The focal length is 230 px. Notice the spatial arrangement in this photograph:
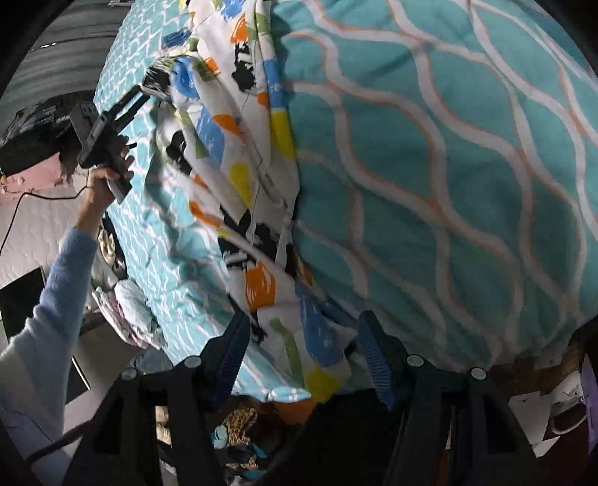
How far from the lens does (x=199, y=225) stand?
0.356 m

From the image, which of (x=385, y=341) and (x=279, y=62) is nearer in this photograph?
(x=385, y=341)

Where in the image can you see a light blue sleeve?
[45,299]

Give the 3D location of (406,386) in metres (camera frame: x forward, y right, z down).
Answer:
(0.065, 0.036, 0.046)

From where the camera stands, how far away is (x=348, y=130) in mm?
186

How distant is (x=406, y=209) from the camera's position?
0.188 metres

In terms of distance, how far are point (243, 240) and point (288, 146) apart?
0.373 feet

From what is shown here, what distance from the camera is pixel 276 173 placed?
0.757ft

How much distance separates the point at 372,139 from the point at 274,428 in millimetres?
1962

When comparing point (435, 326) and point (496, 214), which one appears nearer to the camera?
point (496, 214)

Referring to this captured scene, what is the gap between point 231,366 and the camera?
0.269 feet

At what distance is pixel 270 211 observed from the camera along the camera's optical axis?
24.4 centimetres

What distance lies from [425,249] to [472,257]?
49mm

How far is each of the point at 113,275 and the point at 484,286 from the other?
1.134 m

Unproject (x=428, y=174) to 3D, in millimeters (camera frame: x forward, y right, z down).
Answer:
(166, 107, -70)

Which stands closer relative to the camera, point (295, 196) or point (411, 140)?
point (411, 140)

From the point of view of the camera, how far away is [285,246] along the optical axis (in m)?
0.254

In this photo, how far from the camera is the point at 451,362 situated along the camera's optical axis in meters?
0.210
